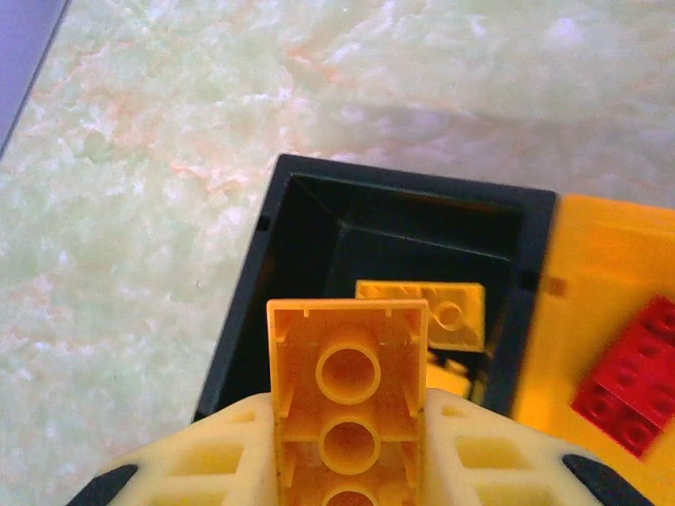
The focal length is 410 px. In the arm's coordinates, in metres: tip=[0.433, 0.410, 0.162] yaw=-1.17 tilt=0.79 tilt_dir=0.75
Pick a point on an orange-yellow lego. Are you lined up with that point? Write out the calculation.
Orange-yellow lego: at (348, 364)
Where the gripper would land if lowered vertically: (348, 414)
Gap right in the picture ≈ 0.002 m
Gap up in the picture ≈ 0.011 m
Picture right, in the arm's axes = (cos(yaw), sin(yaw)) = (cos(-1.17), sin(-1.17)) = (0.390, -0.921)
Picture up, in the arm's axes = (-sin(yaw), cos(yaw)) = (0.921, 0.390)
Move = gap right × picture right + gap up × picture up = 0.002 × (0.390, -0.921) + 0.011 × (0.921, 0.390) = (0.011, 0.002) m
New position = tip + move = (0.433, 0.410) + (0.011, 0.002) = (0.444, 0.412) m
Distance to move = √(0.011² + 0.002²) = 0.011 m
Lined up (within 0.02 m)? 0.011 < 0.02, so yes
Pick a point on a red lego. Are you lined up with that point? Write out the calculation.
Red lego: at (629, 386)
Where the gripper would land if lowered vertically: (348, 414)
Gap right in the picture ≈ 0.085 m
Gap up in the picture ≈ 0.002 m
Picture right, in the arm's axes = (cos(yaw), sin(yaw)) = (cos(-1.17), sin(-1.17)) = (0.390, -0.921)
Picture up, in the arm's axes = (-sin(yaw), cos(yaw)) = (0.921, 0.390)
Move = gap right × picture right + gap up × picture up = 0.085 × (0.390, -0.921) + 0.002 × (0.921, 0.390) = (0.035, -0.078) m
New position = tip + move = (0.433, 0.410) + (0.035, -0.078) = (0.468, 0.332) m
Distance to move = √(0.035² + (-0.078)²) = 0.085 m
Lined up (within 0.02 m)? 0.085 ≥ 0.02, so no
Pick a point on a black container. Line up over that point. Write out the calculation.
Black container: at (276, 264)
Where the gripper would land if lowered vertically: (348, 414)
Gap right in the picture ≈ -0.058 m
Gap up in the picture ≈ 0.060 m
Picture right, in the arm's axes = (cos(yaw), sin(yaw)) = (cos(-1.17), sin(-1.17)) = (0.390, -0.921)
Picture up, in the arm's axes = (-sin(yaw), cos(yaw)) = (0.921, 0.390)
Move = gap right × picture right + gap up × picture up = -0.058 × (0.390, -0.921) + 0.060 × (0.921, 0.390) = (0.033, 0.077) m
New position = tip + move = (0.433, 0.410) + (0.033, 0.077) = (0.466, 0.487) m
Distance to move = √(0.033² + 0.077²) = 0.084 m
Lined up before the move (within 0.02 m)? 0.084 ≥ 0.02, so no
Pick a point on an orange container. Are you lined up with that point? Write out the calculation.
Orange container: at (603, 269)
Where the gripper would land if lowered vertically: (348, 414)
Gap right in the picture ≈ 0.085 m
Gap up in the picture ≈ 0.053 m
Picture right, in the arm's axes = (cos(yaw), sin(yaw)) = (cos(-1.17), sin(-1.17)) = (0.390, -0.921)
Picture up, in the arm's axes = (-sin(yaw), cos(yaw)) = (0.921, 0.390)
Move = gap right × picture right + gap up × picture up = 0.085 × (0.390, -0.921) + 0.053 × (0.921, 0.390) = (0.082, -0.058) m
New position = tip + move = (0.433, 0.410) + (0.082, -0.058) = (0.515, 0.352) m
Distance to move = √(0.082² + (-0.058)²) = 0.100 m
Lined up (within 0.02 m)? 0.100 ≥ 0.02, so no
